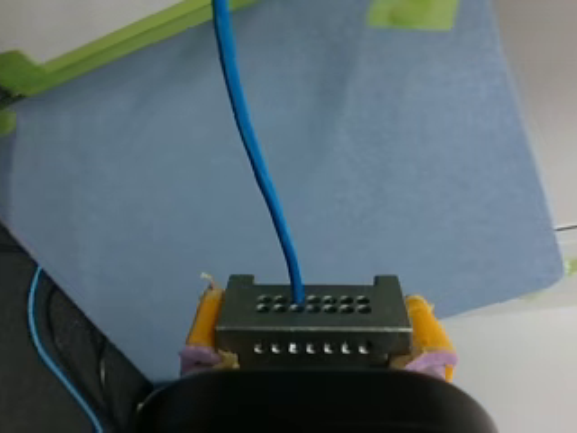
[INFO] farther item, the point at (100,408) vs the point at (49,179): The point at (100,408)
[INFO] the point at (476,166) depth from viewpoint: 0.62 m
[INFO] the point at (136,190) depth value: 0.68 m
